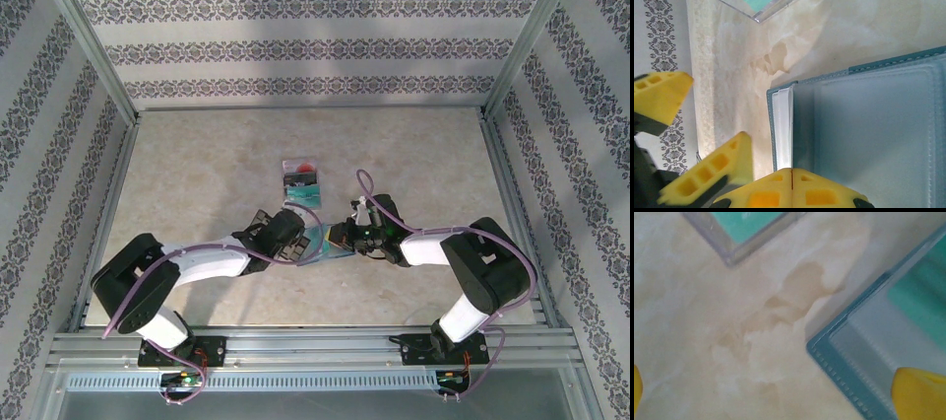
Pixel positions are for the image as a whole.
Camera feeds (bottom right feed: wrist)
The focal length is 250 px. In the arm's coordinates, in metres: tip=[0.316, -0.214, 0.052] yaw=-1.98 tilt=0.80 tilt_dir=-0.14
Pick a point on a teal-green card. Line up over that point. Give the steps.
Teal-green card: at (942, 290)
Spot straight below the gripper: (788, 375)
Offset right in the image ≈ 0.076 m
Offset up in the image ≈ 0.038 m
Image right, in the arm's axes = (cos(yaw), sin(yaw)) = (cos(-1.98), sin(-1.98)) = (-0.398, -0.917)
Image up, in the arm's axes = (-sin(yaw), cos(yaw)) = (0.917, -0.398)
Move = offset right × image right + offset up × image up = 0.076 × (-0.398, -0.917) + 0.038 × (0.917, -0.398) = (0.005, -0.085) m
New position = tip + move = (0.316, -0.214) + (0.005, -0.085) = (0.321, -0.299) m
Length of the move = √(0.005² + (-0.085)²) = 0.085 m
Lined up already (within 0.02 m)? 0.085 ≥ 0.02, so no
